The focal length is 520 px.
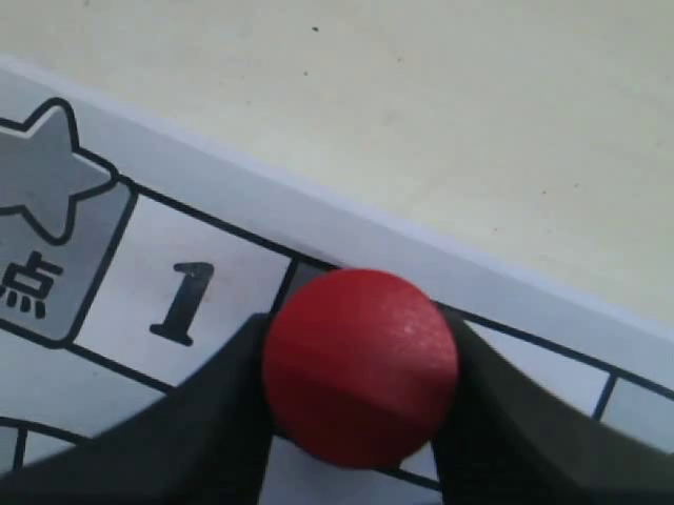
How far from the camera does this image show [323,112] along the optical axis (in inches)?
5.66

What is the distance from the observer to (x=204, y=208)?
0.14 metres

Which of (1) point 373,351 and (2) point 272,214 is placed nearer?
(1) point 373,351

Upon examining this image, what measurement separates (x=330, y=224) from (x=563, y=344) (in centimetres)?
7.1

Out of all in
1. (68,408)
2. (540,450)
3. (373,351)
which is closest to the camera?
(540,450)

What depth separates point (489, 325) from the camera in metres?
0.14

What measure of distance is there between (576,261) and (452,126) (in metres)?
0.05

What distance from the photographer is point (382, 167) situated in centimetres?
14.3

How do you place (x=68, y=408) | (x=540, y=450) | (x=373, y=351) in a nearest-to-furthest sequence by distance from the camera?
(x=540, y=450)
(x=373, y=351)
(x=68, y=408)

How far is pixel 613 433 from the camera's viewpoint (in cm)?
6.9

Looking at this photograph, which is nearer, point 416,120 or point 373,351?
point 373,351

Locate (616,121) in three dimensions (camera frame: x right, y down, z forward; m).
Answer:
(0.078, -0.031, 0.146)

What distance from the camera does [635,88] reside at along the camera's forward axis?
147 mm

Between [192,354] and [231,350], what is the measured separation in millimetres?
48

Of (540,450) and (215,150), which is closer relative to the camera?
(540,450)

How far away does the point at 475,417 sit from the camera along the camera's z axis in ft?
0.27

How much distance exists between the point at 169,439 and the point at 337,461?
0.04 metres

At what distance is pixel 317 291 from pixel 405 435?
2.9cm

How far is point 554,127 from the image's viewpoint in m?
0.14

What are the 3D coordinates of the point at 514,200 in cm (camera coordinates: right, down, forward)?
(4.9, -0.9, 14.4)

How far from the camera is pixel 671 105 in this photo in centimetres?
14.7

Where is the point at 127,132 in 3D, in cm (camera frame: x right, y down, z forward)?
(-5.6, -2.7, 14.2)
